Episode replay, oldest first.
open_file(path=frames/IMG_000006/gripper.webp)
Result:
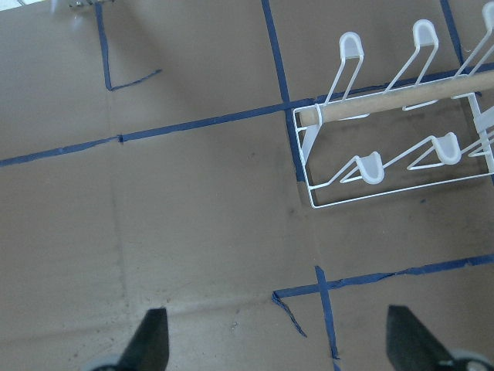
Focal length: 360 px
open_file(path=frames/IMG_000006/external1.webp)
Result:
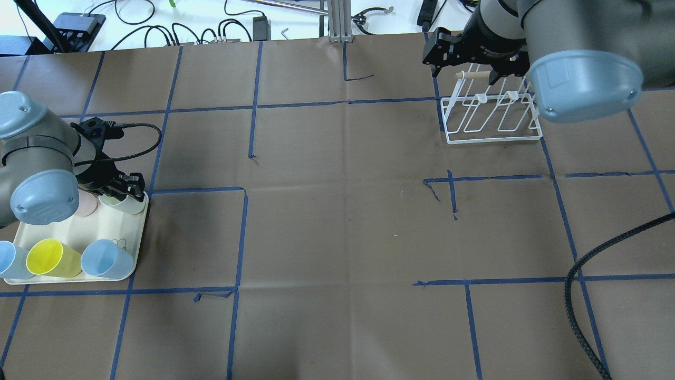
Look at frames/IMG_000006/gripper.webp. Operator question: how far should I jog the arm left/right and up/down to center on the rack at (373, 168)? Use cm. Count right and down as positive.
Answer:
9.3, -5.6
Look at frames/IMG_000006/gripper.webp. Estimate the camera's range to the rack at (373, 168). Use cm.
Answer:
30.3
